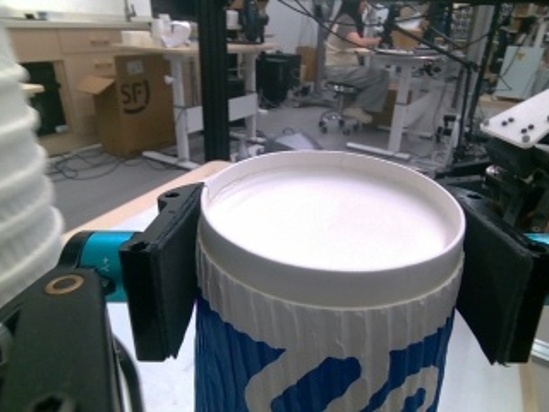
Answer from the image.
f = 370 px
What distance is the point at x=59, y=102 from the camera at?
(A) 2.55 m
(B) 5.76 m
(C) 3.83 m
(D) 8.65 m
-> A
How far is the point at x=59, y=102 from the point at x=515, y=366?
(A) 6.19 m
(B) 1.37 m
(C) 2.91 m
-> C
Checking: how far is the point at x=417, y=141 from my camera right now?
(A) 4.67 m
(B) 3.15 m
-> B
Which one is closer to the lens, the point at x=532, y=325 or the point at x=292, y=71, in this image?
(A) the point at x=292, y=71
(B) the point at x=532, y=325
-> B
